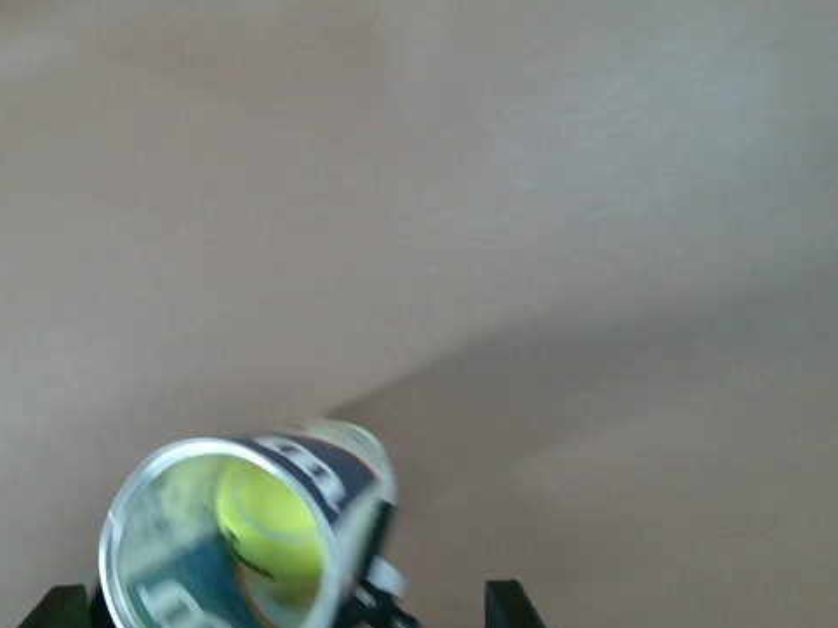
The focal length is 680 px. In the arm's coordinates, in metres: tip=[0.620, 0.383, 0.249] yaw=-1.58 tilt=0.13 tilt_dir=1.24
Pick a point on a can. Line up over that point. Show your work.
Can: at (324, 467)
Where the gripper would land: (310, 540)
Error right in the picture ~ 0.000 m
Error up in the picture ~ 0.013 m
Picture right, in the arm's axes = (cos(yaw), sin(yaw)) = (cos(-1.58), sin(-1.58)) = (-0.009, -1.000)
Picture up, in the arm's axes = (-sin(yaw), cos(yaw)) = (1.000, -0.009)
Move = error right * picture right + error up * picture up = 0.000 * (-0.009, -1.000) + 0.013 * (1.000, -0.009) = (0.013, 0.000) m
Goal = tip + move = (0.620, 0.383) + (0.013, 0.000) = (0.633, 0.383) m
Distance to move = sqrt(0.013**2 + 0.000**2) = 0.013 m
Already lined up (within 0.02 m)? 0.013 < 0.02, so yes
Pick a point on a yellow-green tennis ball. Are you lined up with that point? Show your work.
Yellow-green tennis ball: at (268, 529)
Where the gripper would land: (310, 540)
Error right in the picture ~ -0.023 m
Error up in the picture ~ -0.014 m
Picture right, in the arm's axes = (cos(yaw), sin(yaw)) = (cos(-1.58), sin(-1.58)) = (-0.009, -1.000)
Picture up, in the arm's axes = (-sin(yaw), cos(yaw)) = (1.000, -0.009)
Move = error right * picture right + error up * picture up = -0.023 * (-0.009, -1.000) + (-0.014) * (1.000, -0.009) = (-0.014, 0.023) m
Goal = tip + move = (0.620, 0.383) + (-0.014, 0.023) = (0.606, 0.406) m
Distance to move = sqrt((-0.014)**2 + 0.023**2) = 0.027 m
Lined up (within 0.02 m)? 0.027 >= 0.02, so no
